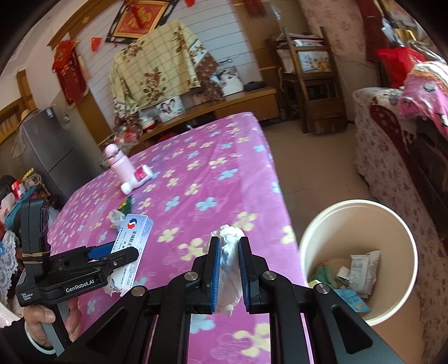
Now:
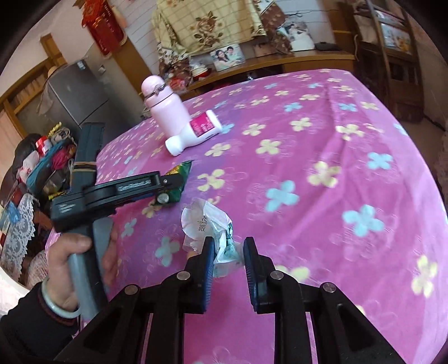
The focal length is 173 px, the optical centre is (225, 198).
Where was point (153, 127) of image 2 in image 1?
[112, 177]
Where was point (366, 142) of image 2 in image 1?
[225, 166]
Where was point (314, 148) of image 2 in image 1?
[193, 178]
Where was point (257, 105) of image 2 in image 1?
[175, 156]
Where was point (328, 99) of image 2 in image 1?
[217, 143]
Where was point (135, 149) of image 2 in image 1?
[101, 193]
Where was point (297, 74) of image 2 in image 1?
[211, 124]
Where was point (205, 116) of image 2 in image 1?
[141, 169]
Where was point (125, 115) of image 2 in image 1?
[86, 164]
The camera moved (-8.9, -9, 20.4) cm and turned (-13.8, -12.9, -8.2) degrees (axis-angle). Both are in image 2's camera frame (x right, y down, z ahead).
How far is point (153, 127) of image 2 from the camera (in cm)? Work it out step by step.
Match in image 1: (112, 177)
Lens distortion: too large to triangulate
Estimated depth ≈ 59.2 cm
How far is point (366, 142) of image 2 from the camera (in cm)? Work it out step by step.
Match in image 1: (225, 166)
Lens distortion: too large to triangulate
Estimated depth ≈ 16.9 cm
